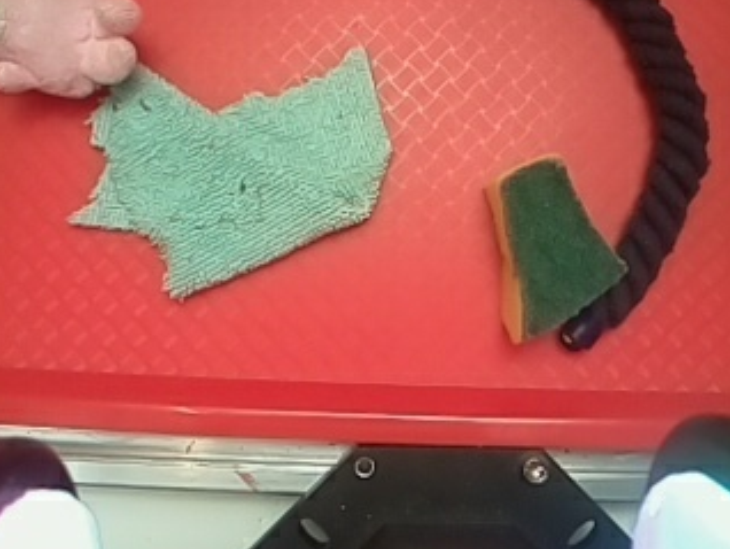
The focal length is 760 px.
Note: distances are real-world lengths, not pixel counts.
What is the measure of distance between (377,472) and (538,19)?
0.184 metres

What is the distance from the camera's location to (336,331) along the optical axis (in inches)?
11.47

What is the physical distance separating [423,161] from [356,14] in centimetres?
6.4

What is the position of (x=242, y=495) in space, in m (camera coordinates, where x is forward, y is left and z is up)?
(0.292, 0.047, -0.084)

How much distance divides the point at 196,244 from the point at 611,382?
166mm

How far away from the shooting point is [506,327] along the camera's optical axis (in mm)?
291

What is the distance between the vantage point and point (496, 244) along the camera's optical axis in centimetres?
29.2

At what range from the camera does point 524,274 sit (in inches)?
10.64

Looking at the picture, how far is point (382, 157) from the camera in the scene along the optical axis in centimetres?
28.7

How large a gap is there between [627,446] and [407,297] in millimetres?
98

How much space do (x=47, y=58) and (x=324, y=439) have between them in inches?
6.71

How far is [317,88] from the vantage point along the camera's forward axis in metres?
0.288

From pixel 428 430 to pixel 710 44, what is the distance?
18.7 cm

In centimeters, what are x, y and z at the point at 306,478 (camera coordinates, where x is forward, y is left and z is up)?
(28.9, 2.2, -7.7)

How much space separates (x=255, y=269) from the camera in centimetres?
29.0

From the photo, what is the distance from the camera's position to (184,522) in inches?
11.50

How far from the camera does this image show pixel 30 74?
26.2 cm

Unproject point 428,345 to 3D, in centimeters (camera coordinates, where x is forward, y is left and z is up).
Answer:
(29.2, -2.4, -2.7)
